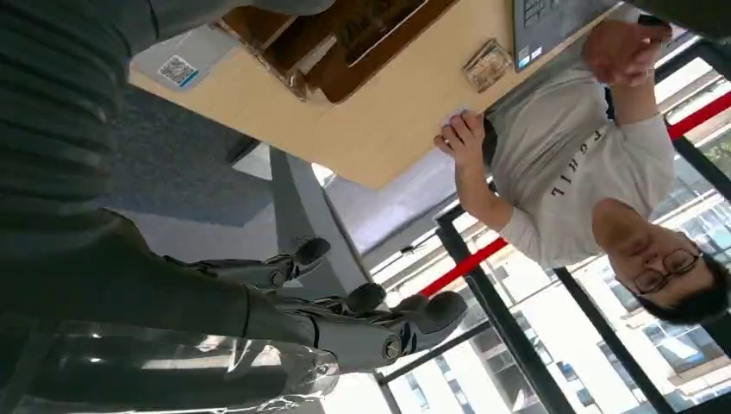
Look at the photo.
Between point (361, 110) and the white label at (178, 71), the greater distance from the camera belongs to point (361, 110).
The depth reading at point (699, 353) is 2.63m.
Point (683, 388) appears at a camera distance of 2.64m.
